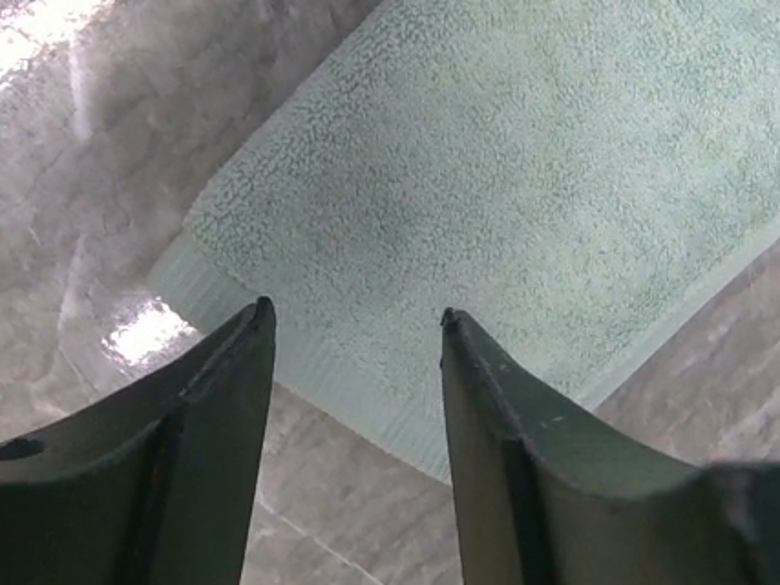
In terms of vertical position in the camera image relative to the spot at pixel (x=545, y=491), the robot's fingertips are further up.
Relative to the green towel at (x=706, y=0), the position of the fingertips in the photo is lower.
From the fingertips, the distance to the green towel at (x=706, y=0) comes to 5 in.
